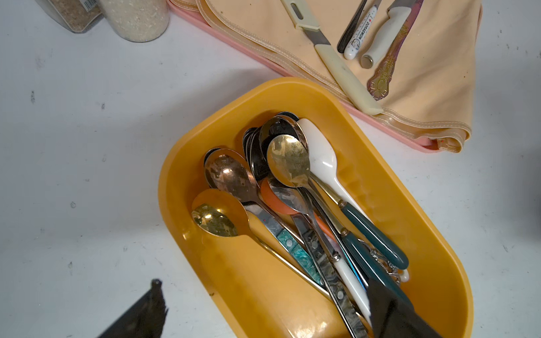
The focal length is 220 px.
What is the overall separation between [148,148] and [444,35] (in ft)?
1.30

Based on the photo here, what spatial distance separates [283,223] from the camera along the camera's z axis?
21.7cm

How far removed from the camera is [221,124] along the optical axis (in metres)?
0.18

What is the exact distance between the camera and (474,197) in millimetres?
278

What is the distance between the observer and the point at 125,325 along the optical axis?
70 mm

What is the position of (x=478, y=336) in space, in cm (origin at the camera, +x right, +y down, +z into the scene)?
(22.2, 16.8, 24.3)

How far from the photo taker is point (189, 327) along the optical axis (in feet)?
0.65

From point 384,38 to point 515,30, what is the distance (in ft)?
0.85

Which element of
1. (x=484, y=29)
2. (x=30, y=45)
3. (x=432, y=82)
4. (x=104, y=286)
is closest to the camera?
(x=104, y=286)

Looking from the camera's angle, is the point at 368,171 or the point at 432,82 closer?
the point at 368,171

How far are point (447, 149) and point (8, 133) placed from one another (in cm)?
45.3

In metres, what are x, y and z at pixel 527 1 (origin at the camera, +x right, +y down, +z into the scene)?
(0.427, -0.261, 0.377)

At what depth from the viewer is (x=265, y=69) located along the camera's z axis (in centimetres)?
26.3

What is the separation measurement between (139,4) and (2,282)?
25.5 cm

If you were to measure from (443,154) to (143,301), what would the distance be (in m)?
0.34

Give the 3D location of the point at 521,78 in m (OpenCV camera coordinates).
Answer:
(0.372, -0.127, 0.336)

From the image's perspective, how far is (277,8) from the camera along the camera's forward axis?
0.28m

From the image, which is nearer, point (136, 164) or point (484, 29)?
point (136, 164)

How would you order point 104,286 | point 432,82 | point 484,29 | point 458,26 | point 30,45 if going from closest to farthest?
1. point 104,286
2. point 30,45
3. point 432,82
4. point 458,26
5. point 484,29

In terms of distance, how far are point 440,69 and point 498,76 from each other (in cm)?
12.4

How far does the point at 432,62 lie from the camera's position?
0.957 feet

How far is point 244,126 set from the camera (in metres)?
0.22

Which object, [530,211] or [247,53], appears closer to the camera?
[247,53]
